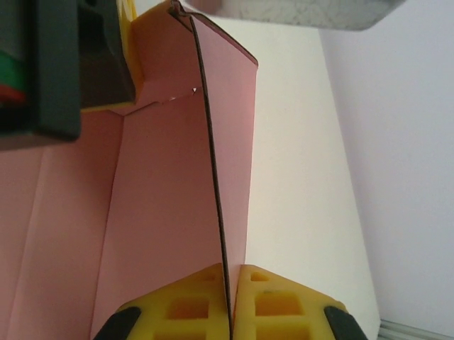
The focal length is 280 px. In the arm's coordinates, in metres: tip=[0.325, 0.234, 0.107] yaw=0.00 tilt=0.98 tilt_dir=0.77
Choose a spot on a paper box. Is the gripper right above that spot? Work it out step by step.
Paper box: pixel (115, 214)
Where the gripper would land: (107, 249)
Offset right in the image ≈ 0.003 m
Offset up in the image ≈ 0.020 m
Image right, in the arm's axes = (cos(yaw), sin(yaw)) = (cos(0.00), sin(0.00)) = (1.000, 0.000)
Image up, in the arm's axes = (-sin(yaw), cos(yaw)) = (0.000, 1.000)
Move = offset right × image right + offset up × image up = 0.003 × (1.000, 0.000) + 0.020 × (0.000, 1.000) = (0.003, 0.020) m
Target = tip + move = (0.325, 0.234) + (0.003, 0.020) = (0.328, 0.254) m
Distance to move = √(0.003² + 0.020²) = 0.02022 m
Lined up (within 0.02 m)? 0.02022 ≥ 0.02, so no
